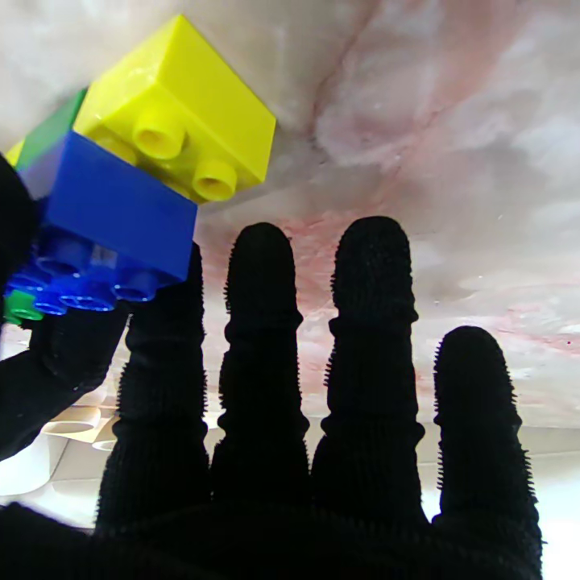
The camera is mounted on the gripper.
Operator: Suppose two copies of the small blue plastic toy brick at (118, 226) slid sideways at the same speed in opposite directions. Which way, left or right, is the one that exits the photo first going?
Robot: Left
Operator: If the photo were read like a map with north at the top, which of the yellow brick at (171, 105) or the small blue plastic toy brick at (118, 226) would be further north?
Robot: The yellow brick
